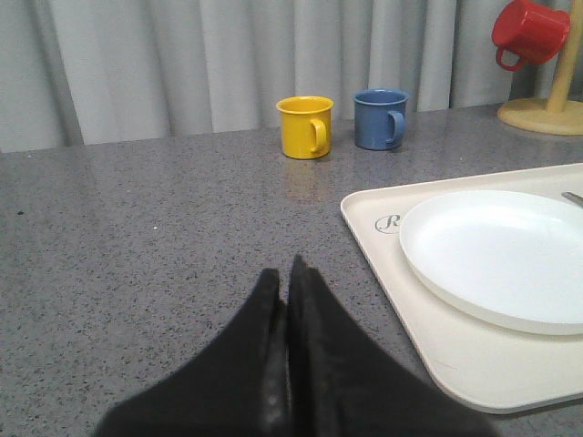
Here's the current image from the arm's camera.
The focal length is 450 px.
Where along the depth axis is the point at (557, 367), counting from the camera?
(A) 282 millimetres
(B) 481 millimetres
A
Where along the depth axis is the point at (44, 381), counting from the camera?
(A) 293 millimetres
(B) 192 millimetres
A
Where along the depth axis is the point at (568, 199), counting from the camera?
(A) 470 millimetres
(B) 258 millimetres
A
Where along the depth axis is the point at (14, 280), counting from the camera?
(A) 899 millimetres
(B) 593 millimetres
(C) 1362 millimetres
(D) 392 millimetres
D
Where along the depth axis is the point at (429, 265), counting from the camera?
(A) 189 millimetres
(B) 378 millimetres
B
